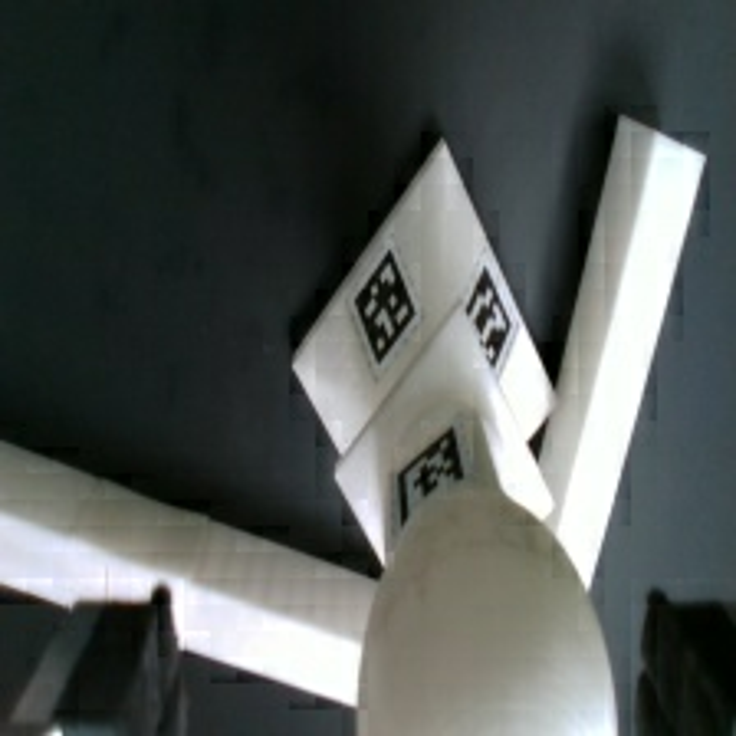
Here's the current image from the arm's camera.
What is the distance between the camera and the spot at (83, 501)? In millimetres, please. Roughly 239 mm from the viewpoint.
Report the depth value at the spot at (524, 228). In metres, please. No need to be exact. That's 0.23 m.
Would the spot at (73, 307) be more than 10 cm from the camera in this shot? Yes
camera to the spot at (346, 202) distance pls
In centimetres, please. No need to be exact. 23 cm from the camera.
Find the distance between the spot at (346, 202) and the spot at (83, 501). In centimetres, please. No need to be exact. It comes to 14 cm.
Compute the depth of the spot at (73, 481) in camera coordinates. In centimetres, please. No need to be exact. The spot at (73, 481) sits about 24 cm away.
